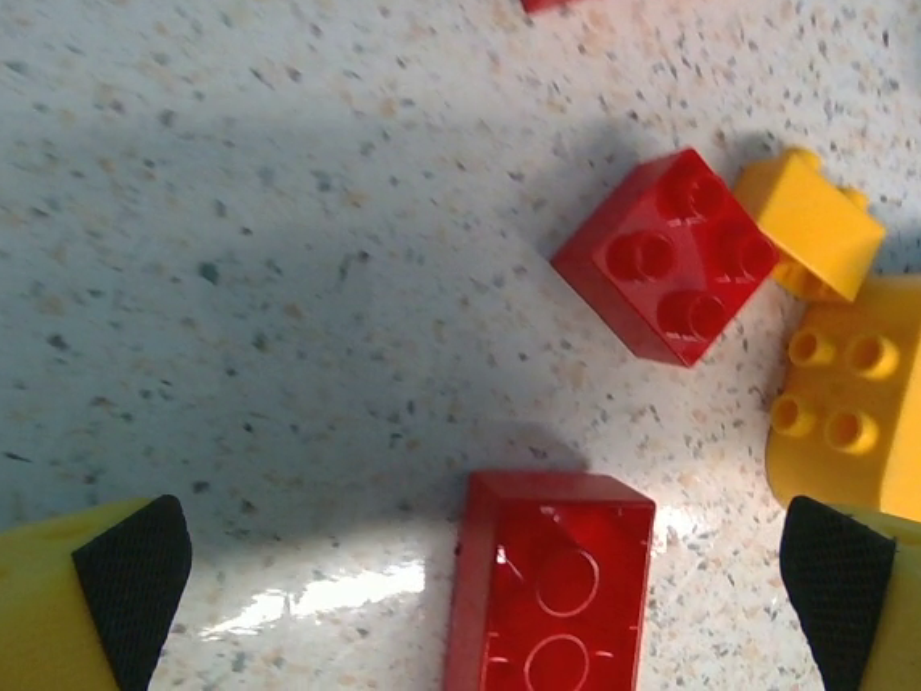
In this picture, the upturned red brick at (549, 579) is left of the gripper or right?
For the upturned red brick at (549, 579), it's right.

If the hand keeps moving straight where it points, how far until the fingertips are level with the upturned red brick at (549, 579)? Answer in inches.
I'd say 0.4 inches.

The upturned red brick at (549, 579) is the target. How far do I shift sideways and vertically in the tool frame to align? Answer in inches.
It's 0.5 inches to the right and 0.8 inches down.

